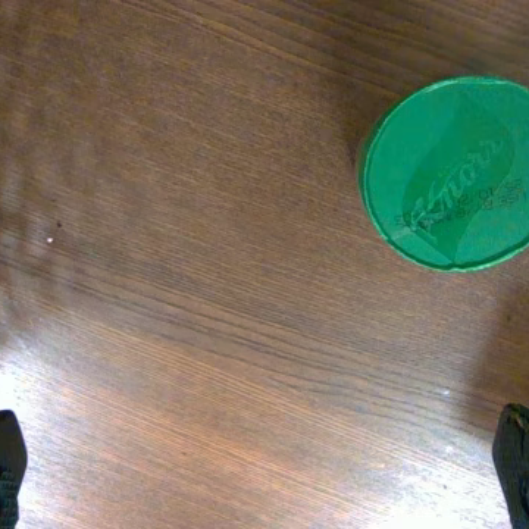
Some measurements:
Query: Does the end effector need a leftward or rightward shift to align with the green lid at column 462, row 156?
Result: right
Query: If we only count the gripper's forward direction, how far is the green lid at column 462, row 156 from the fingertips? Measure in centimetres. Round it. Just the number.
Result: 9
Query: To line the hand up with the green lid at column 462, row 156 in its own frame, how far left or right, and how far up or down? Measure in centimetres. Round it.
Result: 7 right; 4 up
